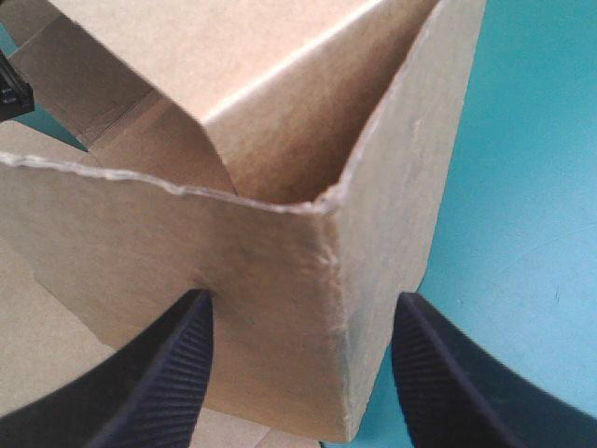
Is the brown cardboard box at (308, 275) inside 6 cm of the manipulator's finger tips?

Yes

